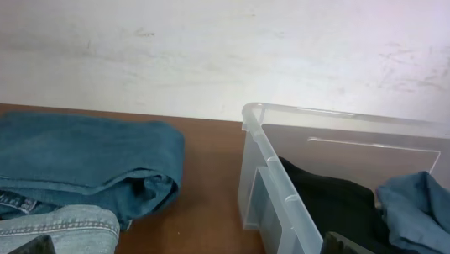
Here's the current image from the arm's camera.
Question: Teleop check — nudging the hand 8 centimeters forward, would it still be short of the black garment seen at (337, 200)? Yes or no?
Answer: yes

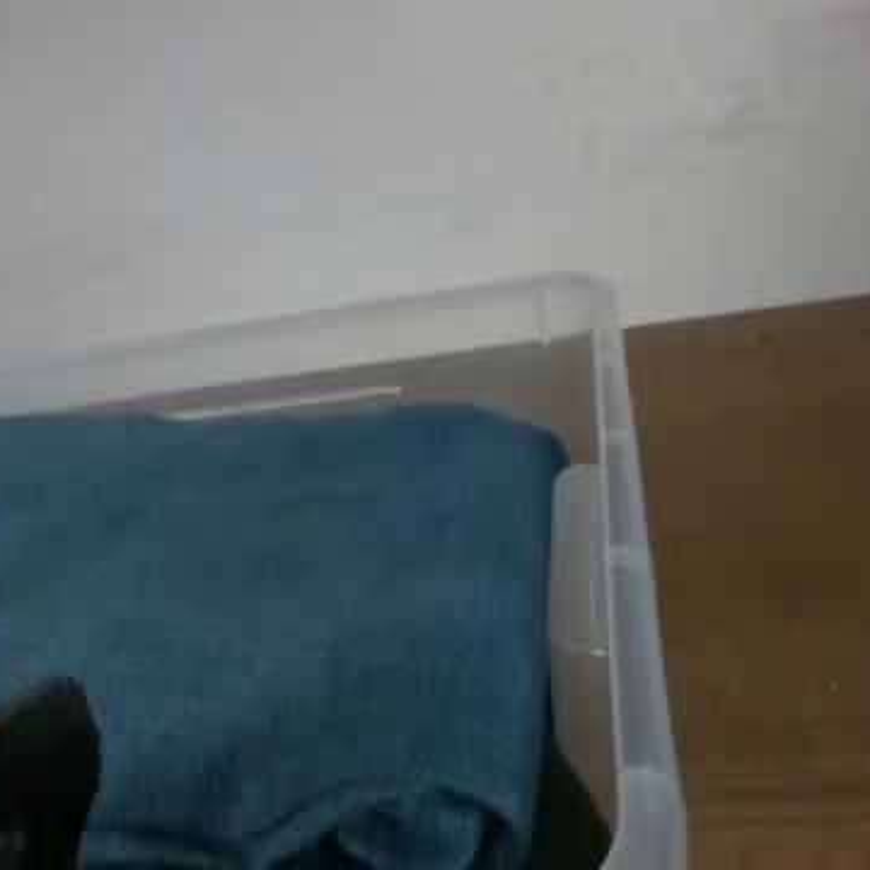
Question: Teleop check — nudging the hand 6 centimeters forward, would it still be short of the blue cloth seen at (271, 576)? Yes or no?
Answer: yes

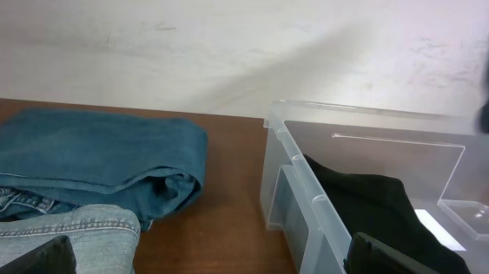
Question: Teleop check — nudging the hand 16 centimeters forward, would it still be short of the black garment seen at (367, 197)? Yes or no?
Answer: yes

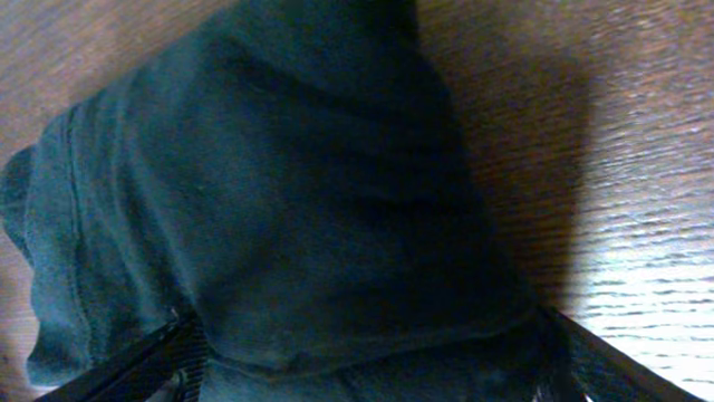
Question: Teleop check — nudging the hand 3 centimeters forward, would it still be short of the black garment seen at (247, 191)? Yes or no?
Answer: no

